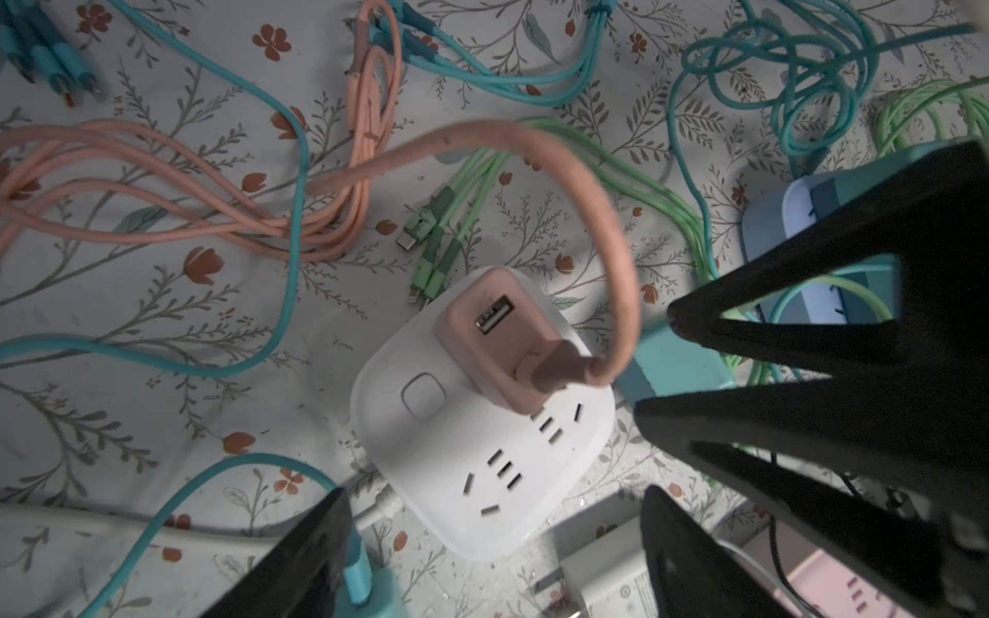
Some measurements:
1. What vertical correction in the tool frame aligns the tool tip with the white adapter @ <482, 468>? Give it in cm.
Go 3.2cm down.
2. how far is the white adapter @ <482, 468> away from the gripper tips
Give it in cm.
Around 5.0cm to the white adapter @ <482, 468>.
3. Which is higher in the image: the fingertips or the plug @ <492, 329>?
In the image, the plug @ <492, 329> appears higher than the fingertips.
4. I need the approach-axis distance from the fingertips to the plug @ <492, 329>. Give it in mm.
28mm ahead.
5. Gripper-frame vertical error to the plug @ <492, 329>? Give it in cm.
The gripper should go 3.6cm up.
